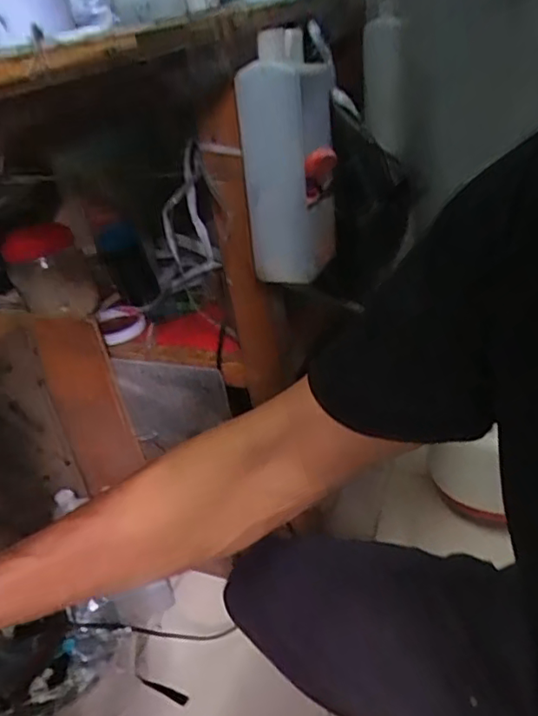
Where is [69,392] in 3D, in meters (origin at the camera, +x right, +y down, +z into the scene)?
(-0.291, 0.050, 0.842)

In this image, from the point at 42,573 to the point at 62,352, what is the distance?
477 mm

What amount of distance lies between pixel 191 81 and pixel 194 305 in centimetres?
42.6

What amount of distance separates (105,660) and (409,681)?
351 millimetres

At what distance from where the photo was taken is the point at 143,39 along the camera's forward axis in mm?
383

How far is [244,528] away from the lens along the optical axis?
403mm

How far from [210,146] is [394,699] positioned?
53.3cm

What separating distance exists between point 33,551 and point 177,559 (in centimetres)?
9.3

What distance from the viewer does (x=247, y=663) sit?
82.6 cm

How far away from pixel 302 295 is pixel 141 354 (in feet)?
0.73

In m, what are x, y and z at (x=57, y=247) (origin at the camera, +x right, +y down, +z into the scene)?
(-0.300, -0.157, 0.820)

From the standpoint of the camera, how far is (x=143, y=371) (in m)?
0.75

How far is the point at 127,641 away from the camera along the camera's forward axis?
26.82 inches

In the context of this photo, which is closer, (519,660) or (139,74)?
(139,74)

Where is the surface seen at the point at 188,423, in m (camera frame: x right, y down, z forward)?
(-0.108, 0.088, 0.775)

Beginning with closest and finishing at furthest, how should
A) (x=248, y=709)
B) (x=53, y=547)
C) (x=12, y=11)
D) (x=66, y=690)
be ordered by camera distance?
(x=53, y=547)
(x=12, y=11)
(x=66, y=690)
(x=248, y=709)

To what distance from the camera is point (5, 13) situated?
465 mm

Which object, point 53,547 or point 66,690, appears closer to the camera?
point 53,547

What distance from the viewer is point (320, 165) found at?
0.51m

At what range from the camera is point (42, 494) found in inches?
34.04

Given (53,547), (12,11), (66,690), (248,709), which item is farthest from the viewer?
(248,709)

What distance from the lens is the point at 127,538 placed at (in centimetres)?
38.1

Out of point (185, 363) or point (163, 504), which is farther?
point (185, 363)
